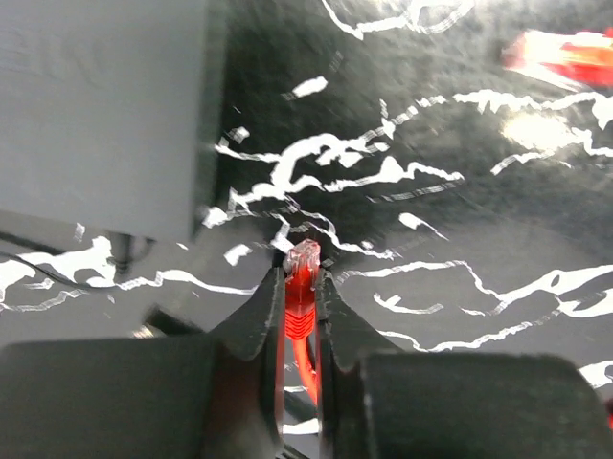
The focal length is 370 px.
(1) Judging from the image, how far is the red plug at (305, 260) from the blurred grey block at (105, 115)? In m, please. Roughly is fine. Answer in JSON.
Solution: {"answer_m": 0.08}
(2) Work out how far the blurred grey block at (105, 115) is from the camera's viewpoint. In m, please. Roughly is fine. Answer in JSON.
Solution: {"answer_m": 0.10}
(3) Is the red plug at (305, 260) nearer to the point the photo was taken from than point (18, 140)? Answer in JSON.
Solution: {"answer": false}
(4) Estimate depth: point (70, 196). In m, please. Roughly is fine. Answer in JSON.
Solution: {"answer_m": 0.11}
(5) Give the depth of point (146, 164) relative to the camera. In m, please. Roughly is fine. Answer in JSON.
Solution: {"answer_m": 0.11}
